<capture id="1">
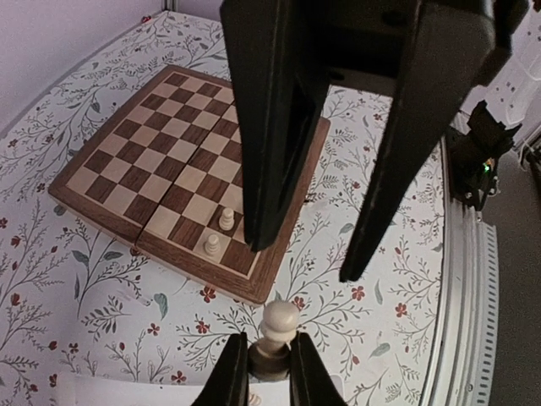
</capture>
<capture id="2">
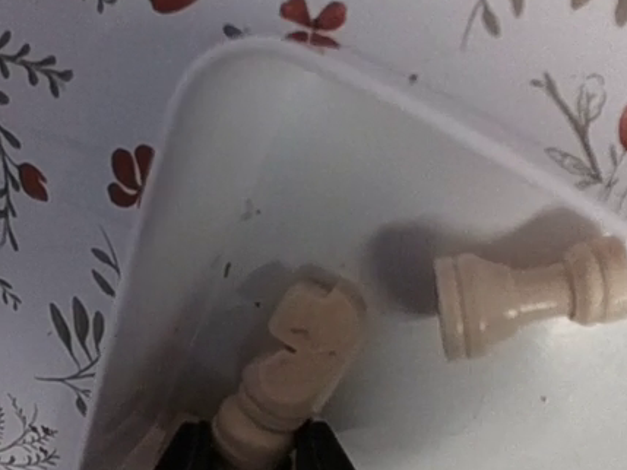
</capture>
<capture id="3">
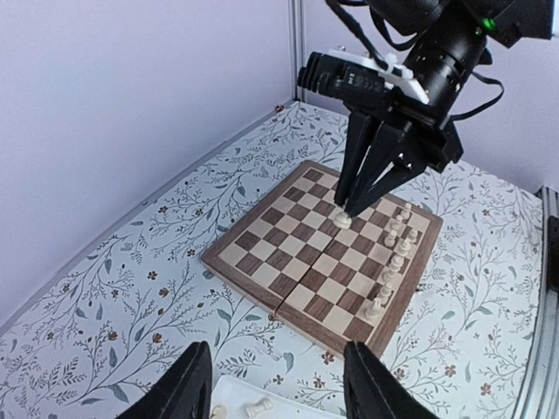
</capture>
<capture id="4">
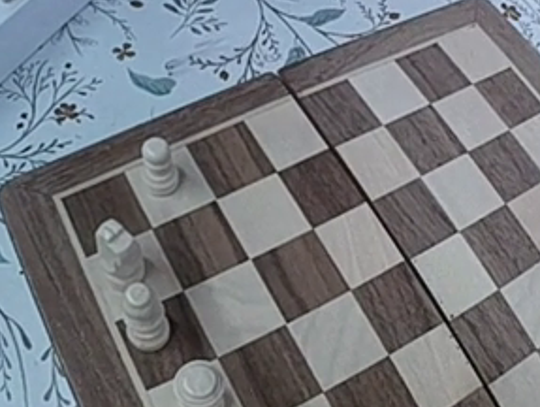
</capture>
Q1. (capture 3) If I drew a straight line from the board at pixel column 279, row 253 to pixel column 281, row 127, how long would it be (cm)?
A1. Approximately 39.3cm.

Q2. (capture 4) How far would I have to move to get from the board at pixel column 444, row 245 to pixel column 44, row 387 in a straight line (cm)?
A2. It comes to 18.0cm.

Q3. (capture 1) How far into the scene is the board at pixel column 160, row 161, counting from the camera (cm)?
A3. That's 32.7cm.

